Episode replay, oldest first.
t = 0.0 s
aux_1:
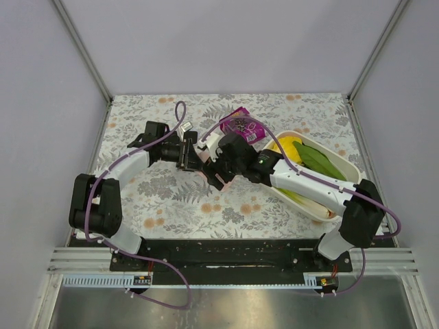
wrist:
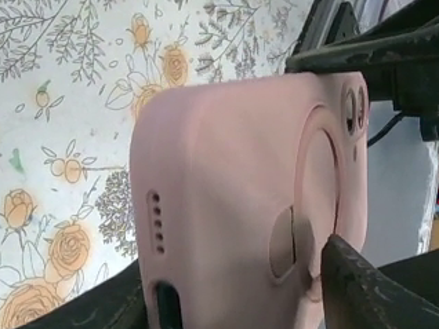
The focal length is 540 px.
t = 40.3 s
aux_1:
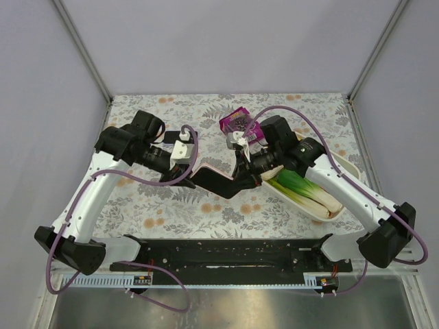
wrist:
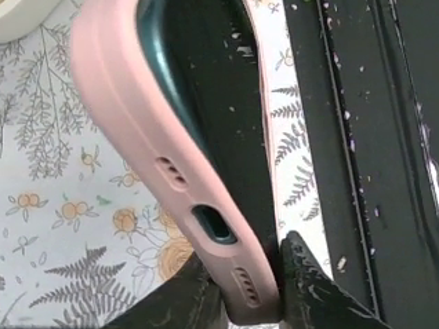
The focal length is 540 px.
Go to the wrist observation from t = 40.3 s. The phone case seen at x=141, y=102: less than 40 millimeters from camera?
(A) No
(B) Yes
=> (A)
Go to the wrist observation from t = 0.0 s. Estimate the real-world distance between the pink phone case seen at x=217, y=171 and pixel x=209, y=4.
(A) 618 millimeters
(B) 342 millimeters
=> (B)
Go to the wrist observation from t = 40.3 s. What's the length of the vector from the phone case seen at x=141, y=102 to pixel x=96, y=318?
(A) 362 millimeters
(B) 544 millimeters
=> (A)
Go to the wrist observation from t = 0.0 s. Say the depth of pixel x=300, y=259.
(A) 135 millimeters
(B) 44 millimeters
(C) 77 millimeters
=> (A)
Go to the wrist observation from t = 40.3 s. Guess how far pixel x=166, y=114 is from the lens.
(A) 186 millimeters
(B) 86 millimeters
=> (B)
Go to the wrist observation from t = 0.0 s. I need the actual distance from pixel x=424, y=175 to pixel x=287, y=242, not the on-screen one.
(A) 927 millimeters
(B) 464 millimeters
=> (A)
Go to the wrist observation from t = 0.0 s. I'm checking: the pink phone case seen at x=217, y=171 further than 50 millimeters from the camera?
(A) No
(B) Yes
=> (B)
